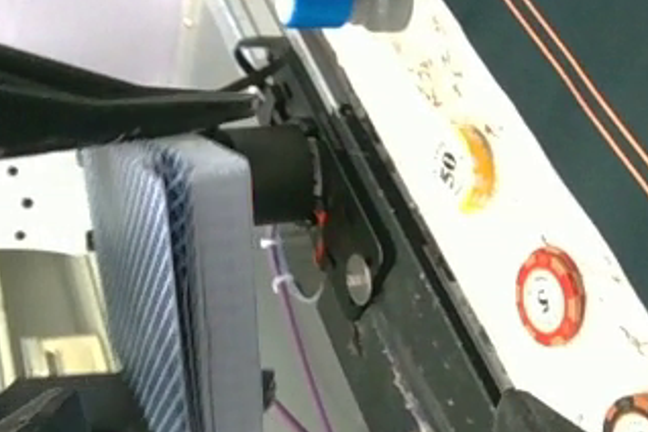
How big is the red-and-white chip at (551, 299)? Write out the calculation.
Actual span ≈ 4.1 cm
Opposite edges: (551, 247), (551, 345)
Span in the image = 345 - 247 = 98 px
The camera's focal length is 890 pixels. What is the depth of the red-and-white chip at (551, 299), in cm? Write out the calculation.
Depth = focal length × actual span / span in the image = 890 × 4.1 / 98 = 37.2 cm
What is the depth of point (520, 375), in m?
0.402
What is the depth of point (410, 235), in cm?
48.3
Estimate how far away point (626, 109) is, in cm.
31.7
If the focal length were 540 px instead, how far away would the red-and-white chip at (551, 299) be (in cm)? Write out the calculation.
Depth = focal length × actual span / span in the image = 540 × 4.1 / 98 = 22.6 cm
